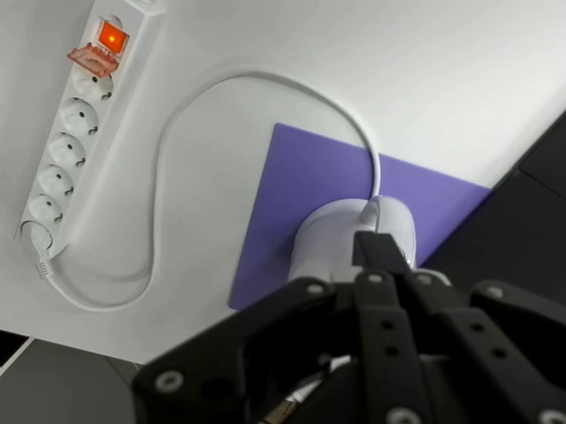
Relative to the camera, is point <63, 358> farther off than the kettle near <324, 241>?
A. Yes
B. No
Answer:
A.
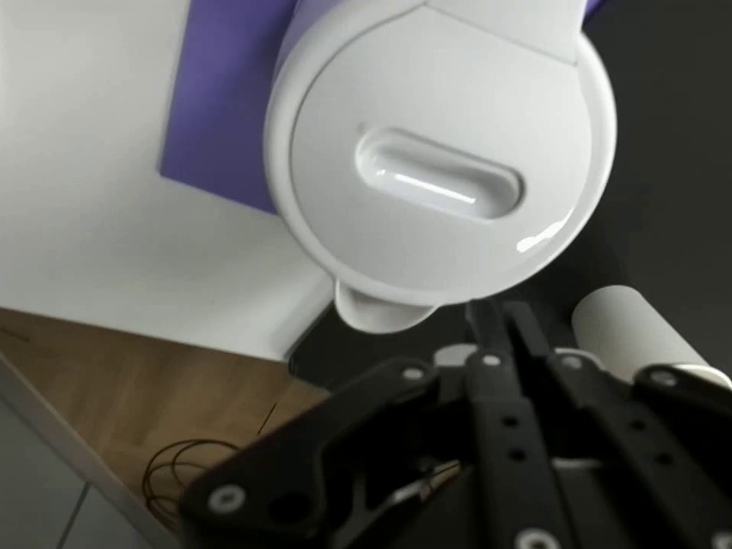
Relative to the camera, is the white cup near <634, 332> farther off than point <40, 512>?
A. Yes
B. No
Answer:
B.
